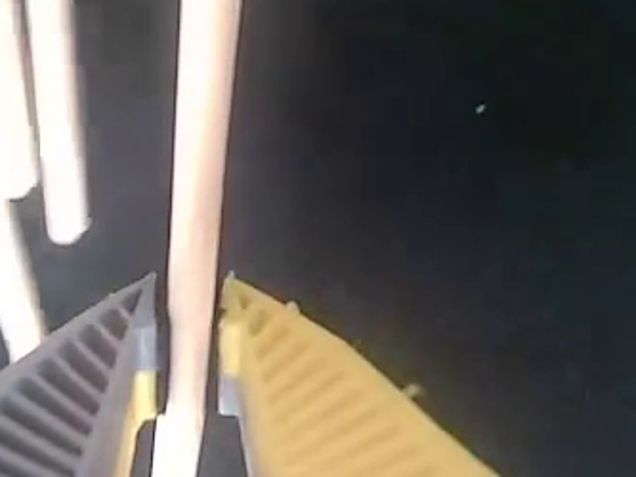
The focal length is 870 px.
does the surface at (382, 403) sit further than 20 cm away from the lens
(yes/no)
No
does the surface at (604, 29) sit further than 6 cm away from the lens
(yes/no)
Yes
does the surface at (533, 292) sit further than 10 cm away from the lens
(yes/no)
Yes
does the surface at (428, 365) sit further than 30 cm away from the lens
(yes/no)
No
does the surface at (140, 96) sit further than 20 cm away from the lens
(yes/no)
No
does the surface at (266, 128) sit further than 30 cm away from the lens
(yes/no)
No
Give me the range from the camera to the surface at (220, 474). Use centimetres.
18 cm
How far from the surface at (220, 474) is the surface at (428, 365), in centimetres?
5 cm
